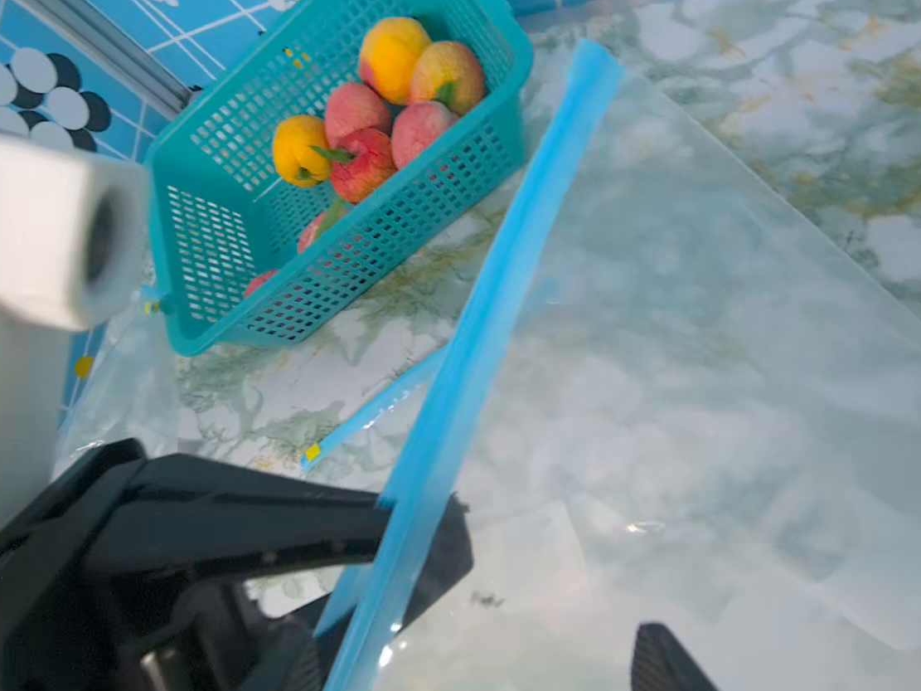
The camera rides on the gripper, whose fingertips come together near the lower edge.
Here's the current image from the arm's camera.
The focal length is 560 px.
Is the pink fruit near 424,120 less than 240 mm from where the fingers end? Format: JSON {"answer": false}
